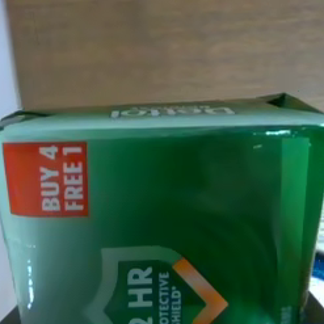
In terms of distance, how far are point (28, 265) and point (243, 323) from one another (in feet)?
0.12

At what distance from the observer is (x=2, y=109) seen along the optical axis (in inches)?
8.86

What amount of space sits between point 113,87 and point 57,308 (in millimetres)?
193

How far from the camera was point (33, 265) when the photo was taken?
0.07 m

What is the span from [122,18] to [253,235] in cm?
19.4

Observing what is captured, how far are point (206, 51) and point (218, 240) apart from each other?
18.6 centimetres

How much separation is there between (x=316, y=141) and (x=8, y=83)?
0.20m

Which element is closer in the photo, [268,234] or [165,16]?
[268,234]

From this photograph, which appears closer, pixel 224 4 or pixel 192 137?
pixel 192 137

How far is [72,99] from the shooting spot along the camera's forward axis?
25.4 centimetres

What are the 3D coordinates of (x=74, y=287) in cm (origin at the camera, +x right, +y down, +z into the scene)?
(-1.4, 2.0, 6.8)

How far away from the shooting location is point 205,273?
0.224 ft

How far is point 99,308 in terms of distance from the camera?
69 millimetres

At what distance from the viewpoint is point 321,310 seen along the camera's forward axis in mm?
81

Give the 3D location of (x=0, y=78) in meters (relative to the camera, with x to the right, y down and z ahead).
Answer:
(-0.087, -0.045, 0.224)

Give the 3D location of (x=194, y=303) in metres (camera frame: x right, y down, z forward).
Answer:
(0.005, 0.023, 0.070)

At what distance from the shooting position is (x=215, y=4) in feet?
0.75

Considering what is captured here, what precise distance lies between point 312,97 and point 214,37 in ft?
0.21

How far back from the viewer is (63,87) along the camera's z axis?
252 mm

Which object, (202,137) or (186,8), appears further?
(186,8)

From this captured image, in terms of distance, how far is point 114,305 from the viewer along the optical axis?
6.9 cm
